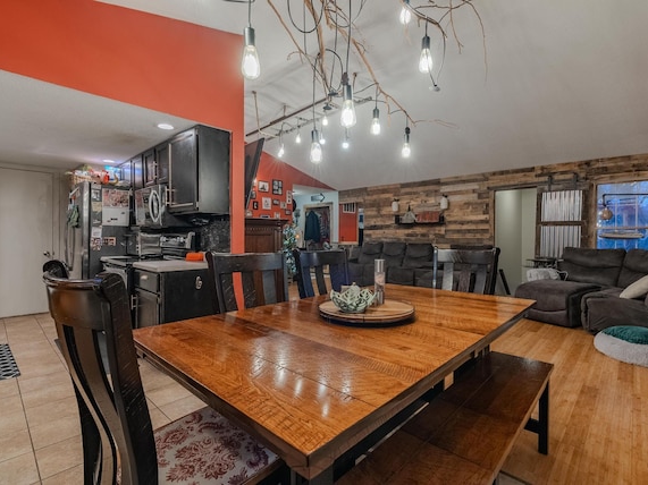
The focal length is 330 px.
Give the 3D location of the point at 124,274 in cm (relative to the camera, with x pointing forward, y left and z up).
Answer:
(318, 187, -31)

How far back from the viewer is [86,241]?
160 inches

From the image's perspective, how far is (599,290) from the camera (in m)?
4.14

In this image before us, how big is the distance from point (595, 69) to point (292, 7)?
3271 mm

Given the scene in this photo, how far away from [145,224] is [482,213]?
18.1 ft

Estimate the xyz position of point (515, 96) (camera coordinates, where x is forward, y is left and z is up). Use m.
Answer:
(4.08, -2.46, 1.86)

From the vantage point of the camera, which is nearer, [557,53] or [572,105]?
[557,53]

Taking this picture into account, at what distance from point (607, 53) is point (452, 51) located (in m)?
1.52

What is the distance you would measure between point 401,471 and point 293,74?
4507 millimetres

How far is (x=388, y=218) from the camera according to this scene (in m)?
7.61

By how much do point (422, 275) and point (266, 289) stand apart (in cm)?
447

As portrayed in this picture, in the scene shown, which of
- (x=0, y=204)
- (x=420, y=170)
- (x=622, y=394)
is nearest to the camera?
(x=622, y=394)

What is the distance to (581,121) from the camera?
13.8 feet

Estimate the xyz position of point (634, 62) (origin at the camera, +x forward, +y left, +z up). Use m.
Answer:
(3.23, -3.21, 1.85)

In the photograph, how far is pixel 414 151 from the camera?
5.97 meters

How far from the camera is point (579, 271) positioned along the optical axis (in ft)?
15.1

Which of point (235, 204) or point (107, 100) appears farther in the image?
point (235, 204)

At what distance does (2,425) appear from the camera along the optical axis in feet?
6.83

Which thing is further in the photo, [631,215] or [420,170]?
[420,170]

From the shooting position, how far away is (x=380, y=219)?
306 inches

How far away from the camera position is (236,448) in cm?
105

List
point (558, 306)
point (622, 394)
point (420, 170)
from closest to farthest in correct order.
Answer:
1. point (622, 394)
2. point (558, 306)
3. point (420, 170)

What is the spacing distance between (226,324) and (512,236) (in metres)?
6.83
